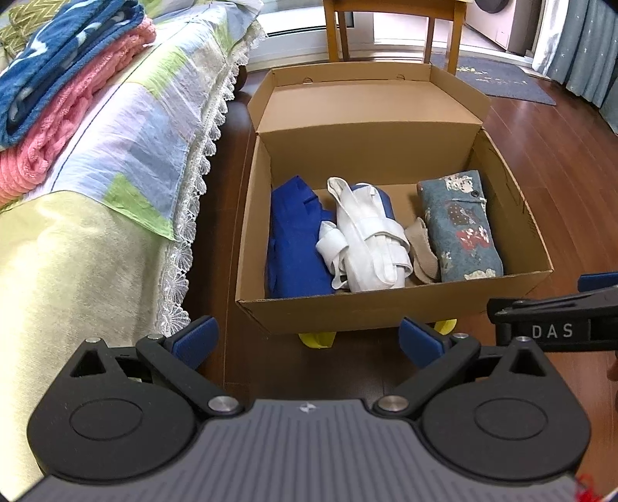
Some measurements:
[request] closer one? pixel <153, 200> / pixel <539, 372>
Answer in JSON.
[reply] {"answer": "pixel <539, 372>"}
[request] How far is the cardboard box at <386, 309> from me, looking through this camera in meters? Answer in JSON.
[reply] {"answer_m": 0.257}
[request] How far away from the viewer does pixel <236, 201> sit in meters? Answer in JSON.
[reply] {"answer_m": 0.659}
[request] Please report the distance between the lens and pixel <109, 109>. (Unit: meters) Answer in JSON.
[reply] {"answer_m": 0.265}
[request] the depth at pixel <286, 120> in meters? Answer in JSON.
[reply] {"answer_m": 0.373}
[request] distance camera pixel <470, 217>
(Unit: meters) Answer in JSON.
[reply] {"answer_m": 0.322}
[request] The cardboard box at <386, 309> and pixel <412, 270>: distance in meters? Answer in JSON.
[reply] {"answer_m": 0.097}
[request] What is the depth value of pixel <412, 270> in meters? Answer in JSON.
[reply] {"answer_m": 0.333}
